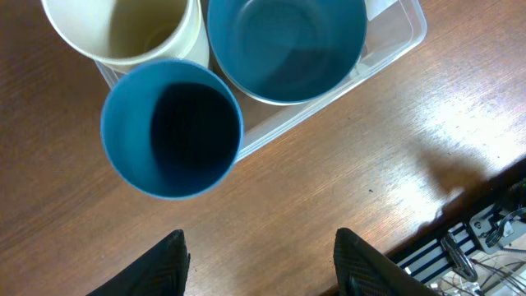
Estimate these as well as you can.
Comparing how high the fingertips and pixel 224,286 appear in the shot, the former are higher.
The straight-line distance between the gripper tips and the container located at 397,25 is 0.328 m.
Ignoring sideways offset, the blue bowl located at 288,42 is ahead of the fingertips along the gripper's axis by 0.300 m.
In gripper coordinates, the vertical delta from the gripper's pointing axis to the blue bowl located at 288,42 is 0.044 m up.
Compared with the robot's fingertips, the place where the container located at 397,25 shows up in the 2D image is higher.
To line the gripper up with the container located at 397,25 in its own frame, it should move 0.160 m right and 0.065 m up.
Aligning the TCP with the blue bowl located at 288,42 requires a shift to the right.
